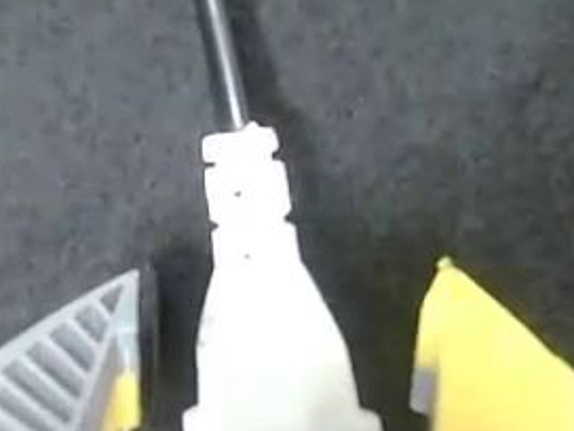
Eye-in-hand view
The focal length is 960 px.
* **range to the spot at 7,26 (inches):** 4.4
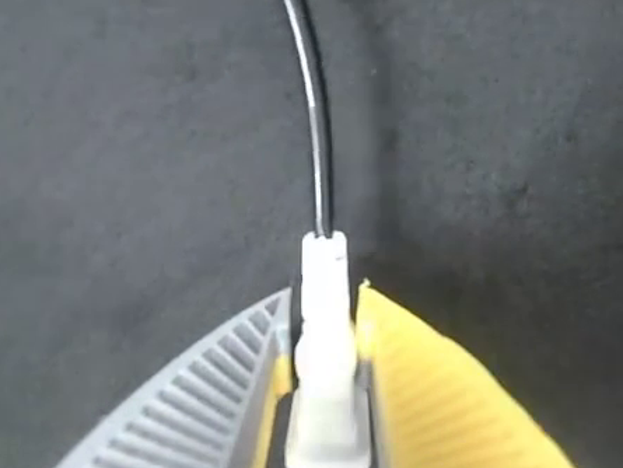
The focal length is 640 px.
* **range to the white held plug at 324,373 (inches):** 4.6
